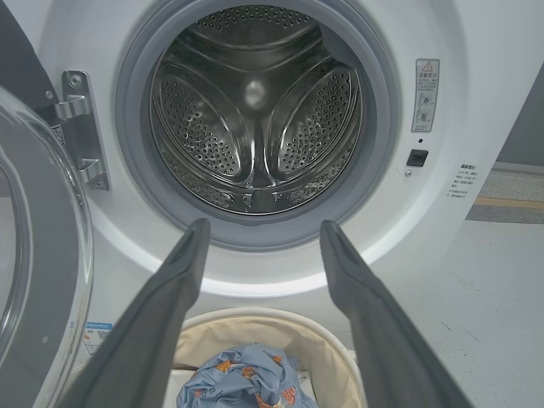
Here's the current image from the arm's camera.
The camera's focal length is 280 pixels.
depth from camera for the spot at (x=434, y=84)
29.8 cm.
Could you tell me how far apart the spot at (x=524, y=127) and the spot at (x=280, y=136) really are?
143.6 cm.
Can you estimate how far the spot at (x=204, y=68) is from the spot at (x=520, y=157)?
170.3 cm.
Report the depth value at the spot at (x=360, y=239).
41.9 cm.
Please tell me whether the spot at (x=524, y=127) or the spot at (x=132, y=167) is farther from the camera.
The spot at (x=524, y=127).
Please identify which of the spot at (x=520, y=157) and the spot at (x=204, y=68) is nearest the camera.
The spot at (x=204, y=68).
How much distance lies between the spot at (x=360, y=239) and the spot at (x=434, y=84), point to point?
22.7 cm.
How far away does the spot at (x=280, y=136) sit from the point where this was shot?
63.6 cm.
